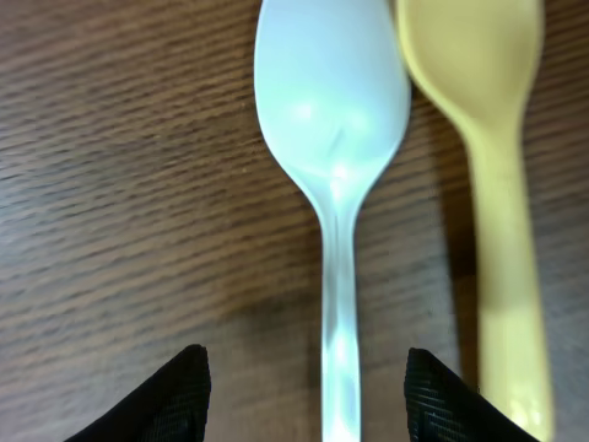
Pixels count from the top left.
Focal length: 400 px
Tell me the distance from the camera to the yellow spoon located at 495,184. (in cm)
9.7
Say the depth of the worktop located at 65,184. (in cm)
9.9
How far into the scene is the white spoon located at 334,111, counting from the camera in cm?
8.9
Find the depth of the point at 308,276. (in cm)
11.0
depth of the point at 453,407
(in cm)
6.5
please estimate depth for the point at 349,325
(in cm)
11.1
